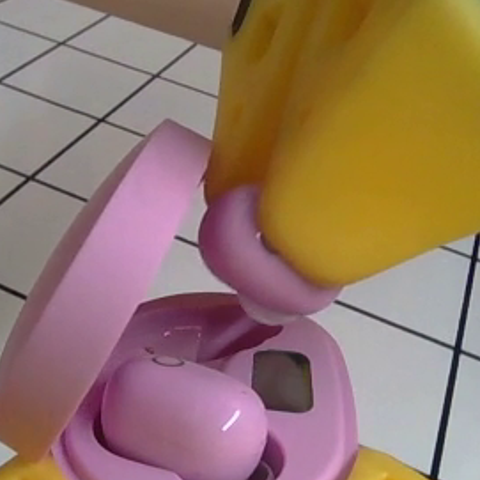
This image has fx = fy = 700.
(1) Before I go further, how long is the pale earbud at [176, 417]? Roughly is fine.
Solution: around 0.02m
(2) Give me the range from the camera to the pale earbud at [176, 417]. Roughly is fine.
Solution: 0.08m or so.
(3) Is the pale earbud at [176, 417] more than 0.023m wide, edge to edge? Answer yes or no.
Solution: No.
